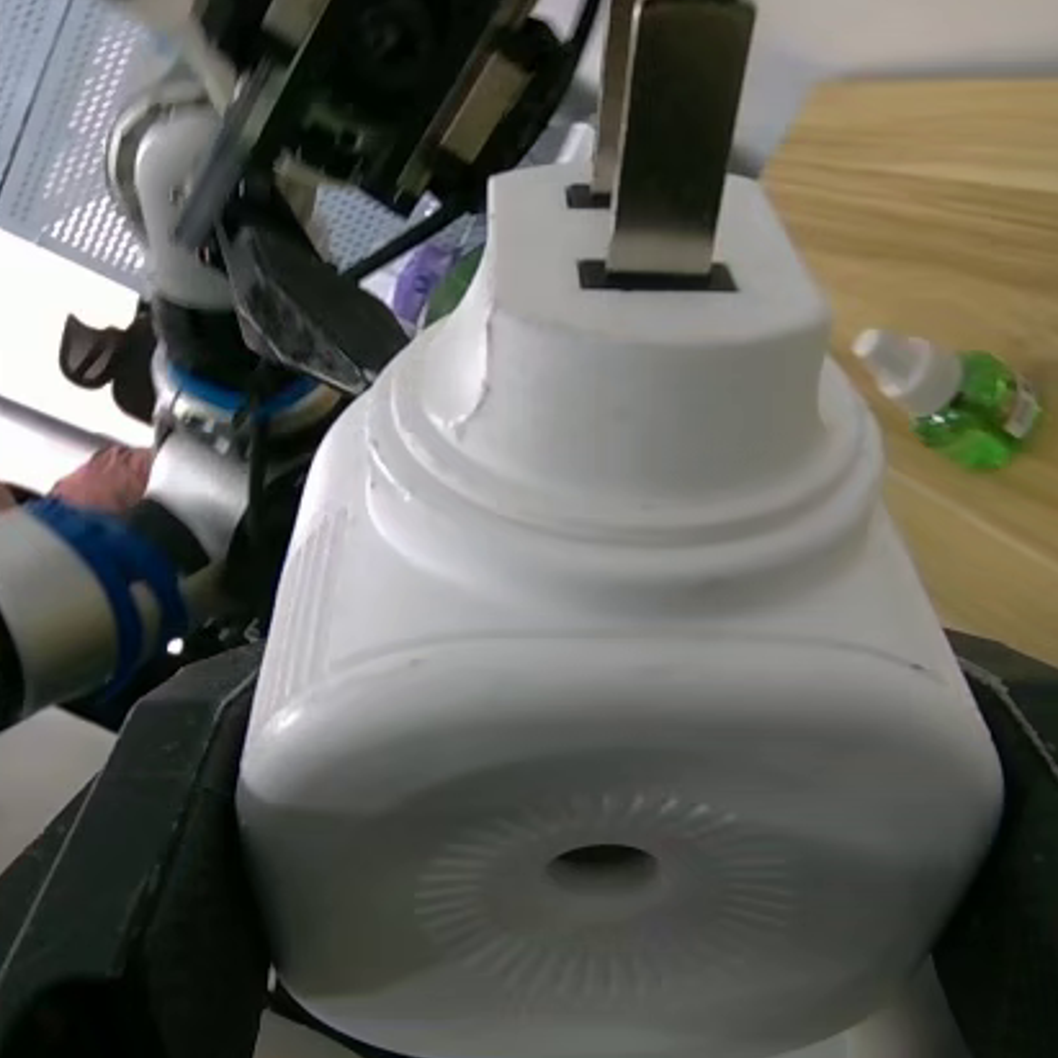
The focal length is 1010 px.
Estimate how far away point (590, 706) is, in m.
0.063
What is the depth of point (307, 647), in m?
0.070
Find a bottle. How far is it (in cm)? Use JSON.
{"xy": [974, 408], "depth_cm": 43.0}
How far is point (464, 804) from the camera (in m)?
0.068
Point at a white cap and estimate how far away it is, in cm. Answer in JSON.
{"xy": [917, 374], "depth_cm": 41.9}
